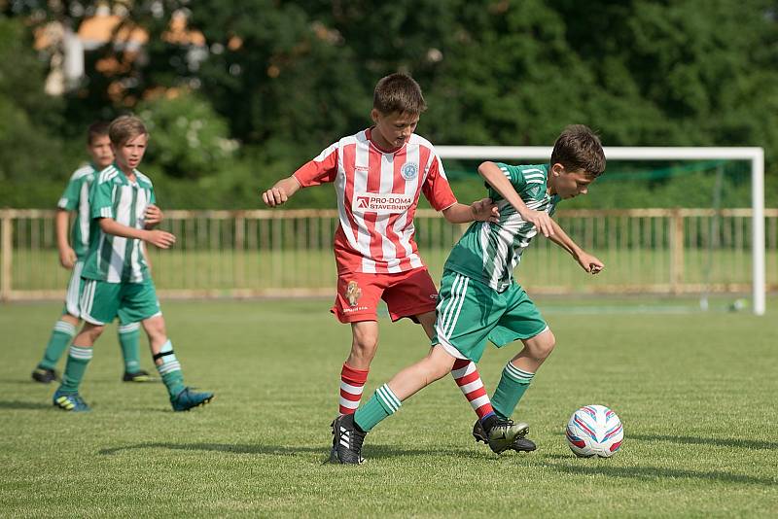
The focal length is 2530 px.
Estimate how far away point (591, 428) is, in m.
11.49
